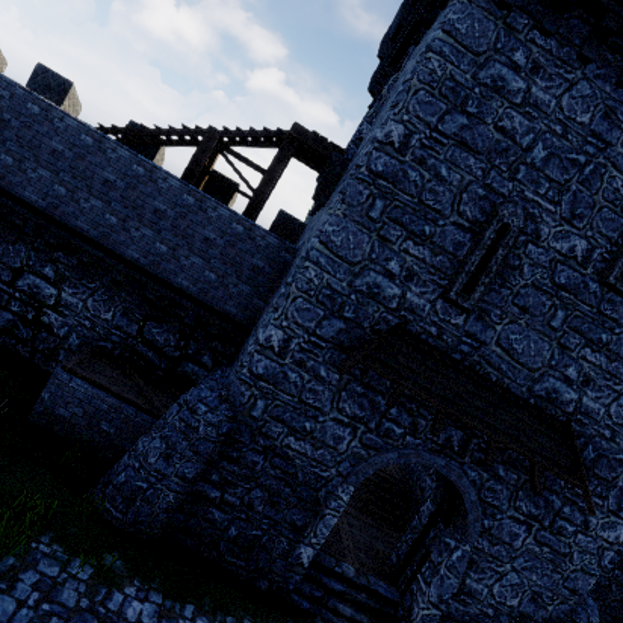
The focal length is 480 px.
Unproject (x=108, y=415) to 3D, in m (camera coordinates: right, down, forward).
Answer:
(-4.89, 2.47, 11.47)

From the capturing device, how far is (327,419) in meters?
10.7

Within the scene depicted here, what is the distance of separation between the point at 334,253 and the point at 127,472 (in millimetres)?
6281

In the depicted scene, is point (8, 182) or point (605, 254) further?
point (8, 182)

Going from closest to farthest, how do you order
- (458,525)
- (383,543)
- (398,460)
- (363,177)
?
(363,177), (398,460), (458,525), (383,543)

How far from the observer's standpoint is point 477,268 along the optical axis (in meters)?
10.4

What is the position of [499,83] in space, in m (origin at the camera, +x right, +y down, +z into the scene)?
(3.86, -4.71, 10.05)

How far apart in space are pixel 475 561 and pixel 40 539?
30.2ft

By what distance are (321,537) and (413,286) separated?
5883 millimetres

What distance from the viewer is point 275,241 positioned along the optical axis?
13.1m

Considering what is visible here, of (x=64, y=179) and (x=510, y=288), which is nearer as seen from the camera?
(x=510, y=288)

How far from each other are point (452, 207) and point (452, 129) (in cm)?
161

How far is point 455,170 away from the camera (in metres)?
10.2

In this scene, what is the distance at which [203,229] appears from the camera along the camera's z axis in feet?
42.4

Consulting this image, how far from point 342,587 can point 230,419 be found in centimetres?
498

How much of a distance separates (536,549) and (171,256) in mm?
11480

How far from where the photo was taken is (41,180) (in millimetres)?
12416

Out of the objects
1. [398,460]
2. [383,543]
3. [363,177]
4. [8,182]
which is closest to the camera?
[363,177]

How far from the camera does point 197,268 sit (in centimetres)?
1305

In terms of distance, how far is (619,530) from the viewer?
11.6 meters

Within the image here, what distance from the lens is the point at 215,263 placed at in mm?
13076

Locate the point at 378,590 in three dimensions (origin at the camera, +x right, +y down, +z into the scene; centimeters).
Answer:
(161, 677, 1198)
